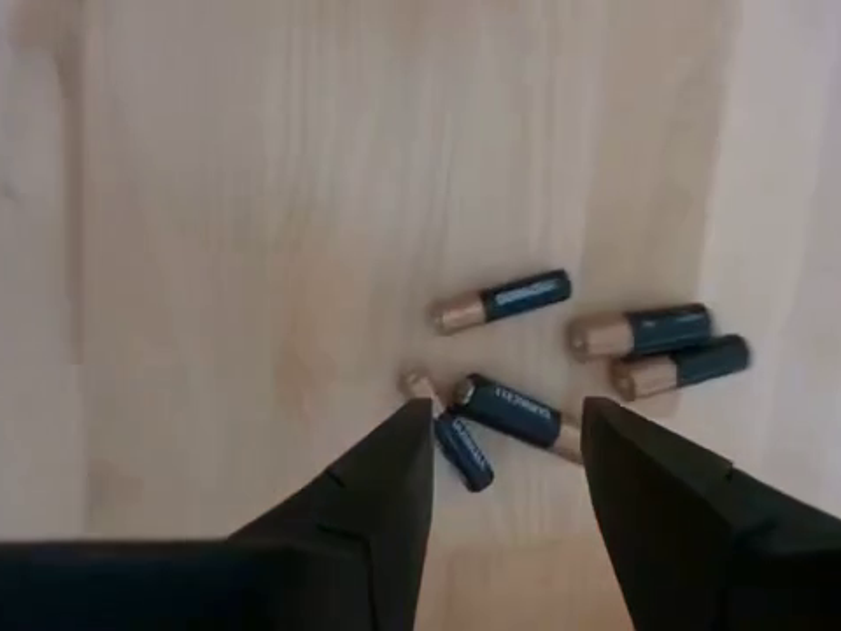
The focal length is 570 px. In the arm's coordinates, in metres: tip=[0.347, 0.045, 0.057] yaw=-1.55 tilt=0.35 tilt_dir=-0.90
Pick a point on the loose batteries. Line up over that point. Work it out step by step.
Loose batteries: at (501, 300)
Where the gripper would land: (431, 352)
Gap right in the picture: about 0.018 m
Gap up in the picture: about 0.016 m
Picture right, in the arm's axes = (cos(yaw), sin(yaw)) = (cos(-1.55), sin(-1.55)) = (0.021, -1.000)
Picture up, in the arm's axes = (-sin(yaw), cos(yaw)) = (1.000, 0.021)
Move = gap right * picture right + gap up * picture up = 0.018 * (0.021, -1.000) + 0.016 * (1.000, 0.021) = (0.016, -0.018) m
New position = tip + move = (0.347, 0.045) + (0.016, -0.018) = (0.363, 0.027) m
Distance to move = sqrt(0.016^2 + (-0.018)^2) = 0.024 m
Lined up to begin with (within 0.02 m)? 0.024 >= 0.02, so no
